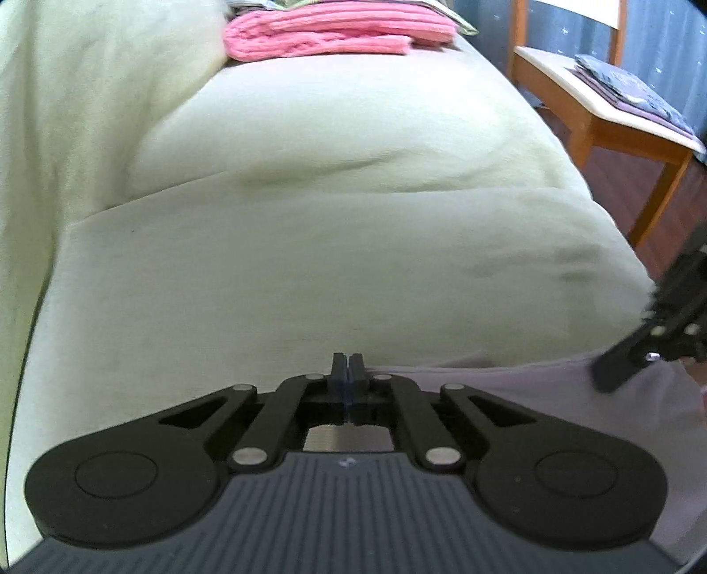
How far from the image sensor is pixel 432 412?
0.080 metres

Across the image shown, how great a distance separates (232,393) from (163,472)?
0.131 feet

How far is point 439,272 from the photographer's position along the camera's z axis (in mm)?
218

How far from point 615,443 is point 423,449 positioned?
50mm

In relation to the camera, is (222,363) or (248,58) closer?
(222,363)

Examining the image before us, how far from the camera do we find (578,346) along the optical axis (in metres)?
0.183

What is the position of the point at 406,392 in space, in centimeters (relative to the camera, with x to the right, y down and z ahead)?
(1.5, 3.0, 9.4)

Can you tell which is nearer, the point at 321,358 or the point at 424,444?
the point at 424,444

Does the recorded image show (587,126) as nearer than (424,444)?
No

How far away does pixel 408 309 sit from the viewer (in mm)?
203

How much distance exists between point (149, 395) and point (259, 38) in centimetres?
58.3

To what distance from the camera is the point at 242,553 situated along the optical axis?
0.117ft

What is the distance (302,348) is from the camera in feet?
0.617

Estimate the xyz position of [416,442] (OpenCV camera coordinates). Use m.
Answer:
(0.013, 0.033, 0.066)

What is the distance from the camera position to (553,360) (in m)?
0.178

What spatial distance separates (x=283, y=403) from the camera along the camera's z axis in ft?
0.278

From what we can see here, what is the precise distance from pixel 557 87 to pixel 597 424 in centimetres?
67.4

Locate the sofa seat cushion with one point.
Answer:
(309, 264)
